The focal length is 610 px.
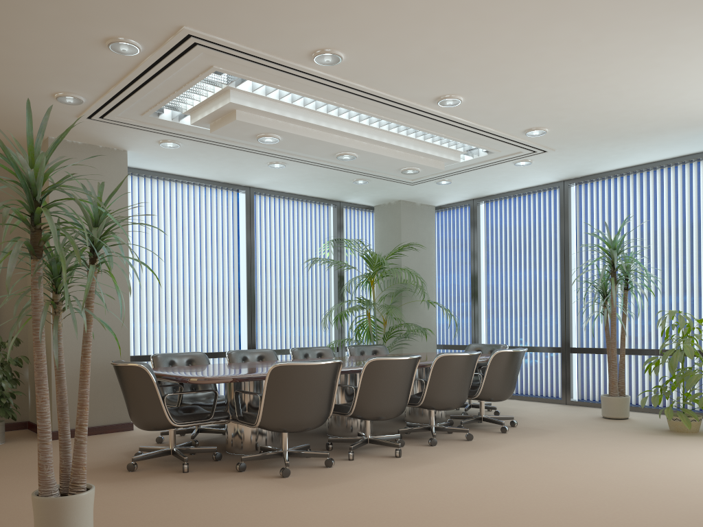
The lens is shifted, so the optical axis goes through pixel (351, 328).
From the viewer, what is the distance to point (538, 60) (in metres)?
4.44

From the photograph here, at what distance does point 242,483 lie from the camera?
4309mm

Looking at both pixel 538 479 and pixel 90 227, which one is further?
pixel 538 479

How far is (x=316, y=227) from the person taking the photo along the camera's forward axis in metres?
9.20

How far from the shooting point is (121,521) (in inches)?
138

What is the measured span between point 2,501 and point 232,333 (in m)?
4.53

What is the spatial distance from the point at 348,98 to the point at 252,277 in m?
3.71

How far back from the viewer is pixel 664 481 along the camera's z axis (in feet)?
13.9

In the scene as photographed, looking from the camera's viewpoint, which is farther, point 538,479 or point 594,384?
point 594,384

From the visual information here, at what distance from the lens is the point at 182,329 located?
7803 mm

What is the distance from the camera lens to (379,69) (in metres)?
4.56

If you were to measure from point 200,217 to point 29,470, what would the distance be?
13.5 feet

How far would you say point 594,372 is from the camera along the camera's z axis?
8056 mm

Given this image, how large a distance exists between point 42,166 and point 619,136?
5705 millimetres

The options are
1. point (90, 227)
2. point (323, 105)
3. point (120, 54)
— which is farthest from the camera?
point (323, 105)

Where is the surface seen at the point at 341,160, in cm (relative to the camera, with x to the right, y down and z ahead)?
(-11, -177, 640)

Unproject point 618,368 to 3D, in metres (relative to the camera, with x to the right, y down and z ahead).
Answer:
(3.12, 0.48, 7.06)

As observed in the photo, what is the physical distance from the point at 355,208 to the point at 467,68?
5138 millimetres

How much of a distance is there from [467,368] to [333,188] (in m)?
3.95

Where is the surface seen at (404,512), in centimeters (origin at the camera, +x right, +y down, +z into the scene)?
(32, 110, 360)

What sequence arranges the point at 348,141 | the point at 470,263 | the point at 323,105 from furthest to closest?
the point at 470,263 → the point at 348,141 → the point at 323,105

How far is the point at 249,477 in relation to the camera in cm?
446

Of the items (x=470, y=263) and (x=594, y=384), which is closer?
(x=594, y=384)
